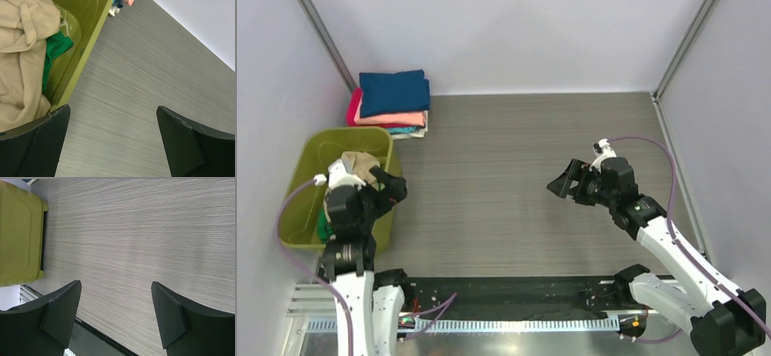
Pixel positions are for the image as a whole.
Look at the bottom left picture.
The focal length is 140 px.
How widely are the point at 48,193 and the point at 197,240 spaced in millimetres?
553

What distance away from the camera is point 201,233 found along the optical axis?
0.778 ft

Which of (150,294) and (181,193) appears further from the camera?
(150,294)

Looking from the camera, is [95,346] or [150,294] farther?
[95,346]

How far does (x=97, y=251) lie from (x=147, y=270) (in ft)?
0.503

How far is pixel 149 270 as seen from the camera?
0.973 feet

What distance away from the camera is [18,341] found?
0.062 m

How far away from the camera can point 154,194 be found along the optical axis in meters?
0.286

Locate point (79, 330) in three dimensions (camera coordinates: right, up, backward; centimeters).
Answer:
(-12.1, -19.5, -44.3)

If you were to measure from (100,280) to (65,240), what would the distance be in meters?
0.205

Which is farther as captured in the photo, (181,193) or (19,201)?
(19,201)

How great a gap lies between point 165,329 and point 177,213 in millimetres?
222

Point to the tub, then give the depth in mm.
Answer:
[19, 238], 487 mm

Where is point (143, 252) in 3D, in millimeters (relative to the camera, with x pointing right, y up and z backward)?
(54, 30, -304)

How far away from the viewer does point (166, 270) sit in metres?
0.275

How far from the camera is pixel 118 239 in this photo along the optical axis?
1.130 feet

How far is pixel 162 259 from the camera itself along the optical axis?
0.917ft

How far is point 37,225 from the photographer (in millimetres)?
530
